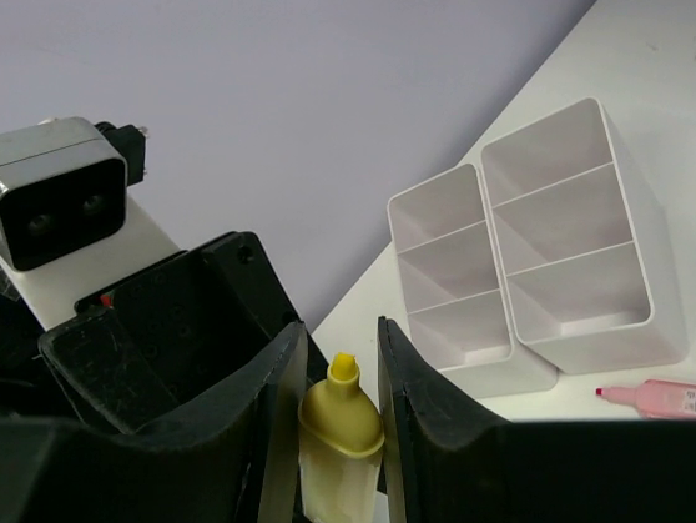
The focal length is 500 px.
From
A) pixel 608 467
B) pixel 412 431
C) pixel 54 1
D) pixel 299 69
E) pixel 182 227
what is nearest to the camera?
pixel 608 467

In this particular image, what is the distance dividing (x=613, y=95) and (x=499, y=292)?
279 millimetres

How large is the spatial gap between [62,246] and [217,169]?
0.398 meters

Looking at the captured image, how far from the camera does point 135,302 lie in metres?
0.180

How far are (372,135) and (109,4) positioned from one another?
29.9 cm

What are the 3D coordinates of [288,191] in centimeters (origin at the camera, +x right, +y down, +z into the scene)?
(-7.1, -8.4, 60.0)

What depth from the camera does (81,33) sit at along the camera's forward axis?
46.4 cm

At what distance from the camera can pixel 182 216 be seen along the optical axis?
1.886 feet

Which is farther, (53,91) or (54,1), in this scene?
(53,91)

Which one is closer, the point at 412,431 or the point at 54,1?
the point at 412,431

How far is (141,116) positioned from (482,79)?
39.9cm

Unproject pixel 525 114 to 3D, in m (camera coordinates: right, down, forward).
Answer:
(0.209, -0.173, 0.575)

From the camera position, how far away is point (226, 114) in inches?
21.13

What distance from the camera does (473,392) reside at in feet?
1.377

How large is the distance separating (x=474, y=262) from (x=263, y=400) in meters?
0.357

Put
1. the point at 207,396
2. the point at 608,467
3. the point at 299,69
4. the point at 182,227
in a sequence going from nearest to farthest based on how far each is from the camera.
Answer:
the point at 608,467, the point at 207,396, the point at 299,69, the point at 182,227

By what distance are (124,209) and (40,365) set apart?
0.316 feet

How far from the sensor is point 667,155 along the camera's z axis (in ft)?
1.360

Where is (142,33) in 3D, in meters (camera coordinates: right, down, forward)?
(-0.198, -0.220, 0.479)

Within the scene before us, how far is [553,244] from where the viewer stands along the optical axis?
395 mm

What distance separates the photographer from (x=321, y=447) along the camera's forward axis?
4.60 inches

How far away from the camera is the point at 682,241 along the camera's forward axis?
37.0 cm

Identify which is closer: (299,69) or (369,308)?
(299,69)
